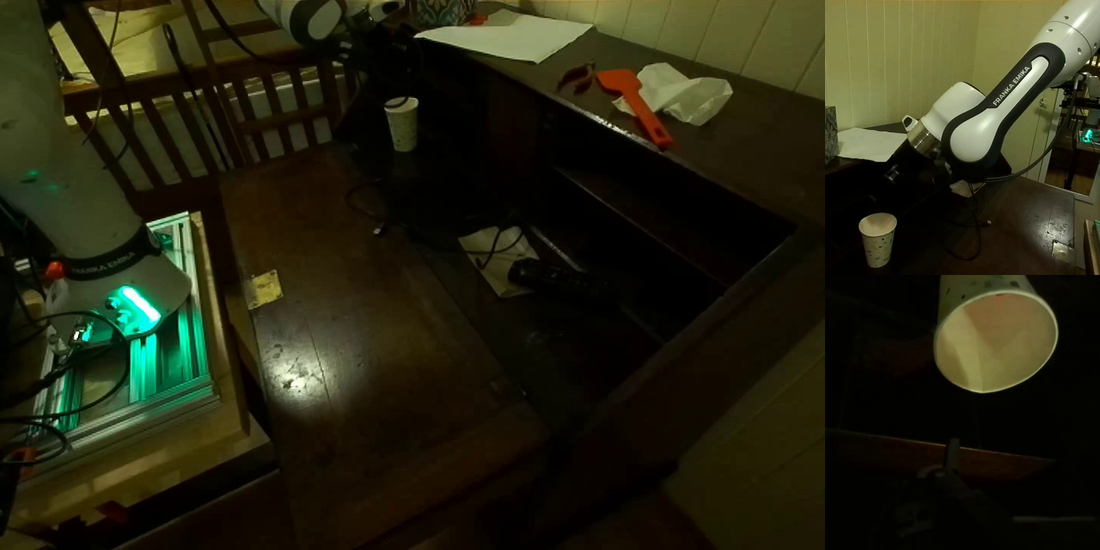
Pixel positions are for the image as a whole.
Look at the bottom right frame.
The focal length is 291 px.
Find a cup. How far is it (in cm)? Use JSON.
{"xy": [995, 341], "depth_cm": 23.4}
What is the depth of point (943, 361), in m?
0.199
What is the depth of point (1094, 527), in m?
0.093
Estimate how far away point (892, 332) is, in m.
0.299
